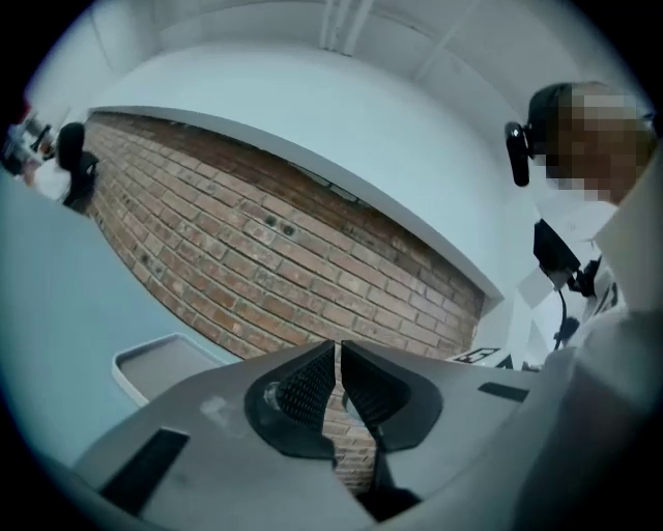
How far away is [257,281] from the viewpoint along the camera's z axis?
47.4cm

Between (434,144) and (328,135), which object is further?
(434,144)

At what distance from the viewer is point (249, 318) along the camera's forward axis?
44.9 cm

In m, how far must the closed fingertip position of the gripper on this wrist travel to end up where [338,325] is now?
0.427

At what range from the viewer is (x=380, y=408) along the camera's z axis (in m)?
0.065

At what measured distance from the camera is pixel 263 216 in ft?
1.679

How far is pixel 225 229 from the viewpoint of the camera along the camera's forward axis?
1.556 feet

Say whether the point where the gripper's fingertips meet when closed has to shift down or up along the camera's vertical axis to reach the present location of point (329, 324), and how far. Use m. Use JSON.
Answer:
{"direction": "down", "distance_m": 0.144}

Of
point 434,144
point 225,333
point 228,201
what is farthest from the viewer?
point 434,144

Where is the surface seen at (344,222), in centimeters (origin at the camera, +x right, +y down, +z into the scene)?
(4.2, -16.1, 57.5)

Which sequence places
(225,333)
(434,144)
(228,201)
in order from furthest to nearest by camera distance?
(434,144) > (228,201) > (225,333)

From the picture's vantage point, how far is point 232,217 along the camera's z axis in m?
0.486

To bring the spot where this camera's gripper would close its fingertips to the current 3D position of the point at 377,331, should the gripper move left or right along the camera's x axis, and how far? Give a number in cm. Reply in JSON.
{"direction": "right", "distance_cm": 15.4}

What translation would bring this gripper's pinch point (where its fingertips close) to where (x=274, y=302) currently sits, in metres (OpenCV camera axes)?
(-0.198, 0.066, 0.366)

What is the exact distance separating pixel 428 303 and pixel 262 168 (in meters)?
0.889

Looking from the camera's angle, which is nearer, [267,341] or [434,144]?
[267,341]

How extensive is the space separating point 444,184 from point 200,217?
99.0cm

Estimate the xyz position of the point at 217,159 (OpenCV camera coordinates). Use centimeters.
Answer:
(-49.5, -45.2, 50.0)

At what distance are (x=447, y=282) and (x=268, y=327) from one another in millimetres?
781

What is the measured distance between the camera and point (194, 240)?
17.39 inches

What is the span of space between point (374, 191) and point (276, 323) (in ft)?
1.760

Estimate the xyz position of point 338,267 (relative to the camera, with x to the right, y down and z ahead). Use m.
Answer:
(0.017, 0.007, 0.543)

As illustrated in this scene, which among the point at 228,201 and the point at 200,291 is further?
the point at 228,201

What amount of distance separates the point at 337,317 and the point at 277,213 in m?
0.422

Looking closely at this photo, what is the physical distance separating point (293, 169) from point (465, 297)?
102.5cm

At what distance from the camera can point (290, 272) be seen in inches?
19.82

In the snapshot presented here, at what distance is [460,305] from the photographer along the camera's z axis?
0.655 metres
